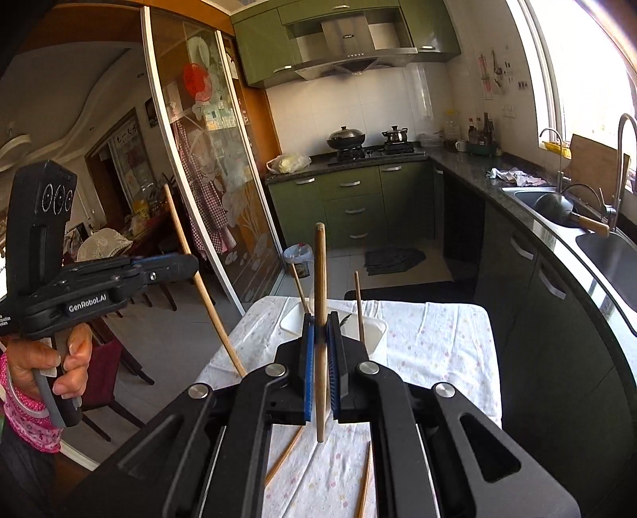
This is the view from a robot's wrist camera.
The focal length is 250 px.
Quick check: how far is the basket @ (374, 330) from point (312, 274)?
172 centimeters
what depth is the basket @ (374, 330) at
30 centimeters
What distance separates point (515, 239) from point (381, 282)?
116 centimeters
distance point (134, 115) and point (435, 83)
352 centimeters
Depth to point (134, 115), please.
210 centimeters
